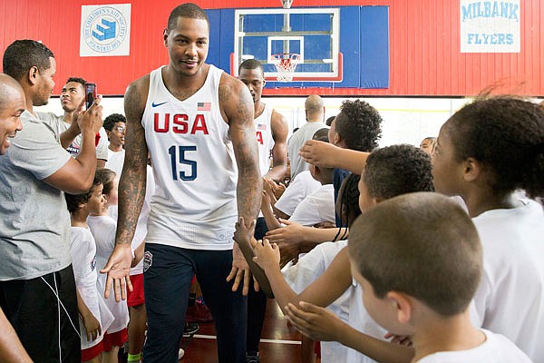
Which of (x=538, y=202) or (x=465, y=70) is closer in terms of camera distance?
(x=538, y=202)

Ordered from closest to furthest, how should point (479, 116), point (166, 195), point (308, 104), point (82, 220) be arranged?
point (479, 116) → point (166, 195) → point (82, 220) → point (308, 104)

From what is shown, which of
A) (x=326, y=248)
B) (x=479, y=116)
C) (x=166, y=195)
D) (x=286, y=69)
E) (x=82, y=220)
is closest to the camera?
(x=479, y=116)

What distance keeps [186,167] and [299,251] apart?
2.23 feet

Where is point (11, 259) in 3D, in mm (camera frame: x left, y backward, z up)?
(1148, -2129, -345)

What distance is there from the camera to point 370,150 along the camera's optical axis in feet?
8.20

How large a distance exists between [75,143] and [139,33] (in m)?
7.67

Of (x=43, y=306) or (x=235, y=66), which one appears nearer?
(x=43, y=306)

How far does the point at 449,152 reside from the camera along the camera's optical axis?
1.47 m

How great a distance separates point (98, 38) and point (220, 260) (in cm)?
1062

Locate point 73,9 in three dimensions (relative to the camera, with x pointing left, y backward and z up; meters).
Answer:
(4.75, -11.60, 4.12)

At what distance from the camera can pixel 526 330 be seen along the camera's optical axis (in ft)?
4.13

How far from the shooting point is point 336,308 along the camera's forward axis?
6.51ft

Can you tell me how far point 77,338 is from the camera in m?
2.31

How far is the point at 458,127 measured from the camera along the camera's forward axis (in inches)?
57.6

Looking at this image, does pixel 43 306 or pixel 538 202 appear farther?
pixel 43 306

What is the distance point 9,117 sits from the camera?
190cm

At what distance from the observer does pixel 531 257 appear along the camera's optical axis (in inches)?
48.3

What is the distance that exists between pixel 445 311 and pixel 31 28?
13.0 metres

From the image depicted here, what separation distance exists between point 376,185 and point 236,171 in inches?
39.1

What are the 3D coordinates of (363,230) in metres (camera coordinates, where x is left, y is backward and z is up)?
(-0.21, -1.12, -0.11)

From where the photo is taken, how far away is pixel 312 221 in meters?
2.81

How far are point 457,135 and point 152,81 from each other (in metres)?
1.56
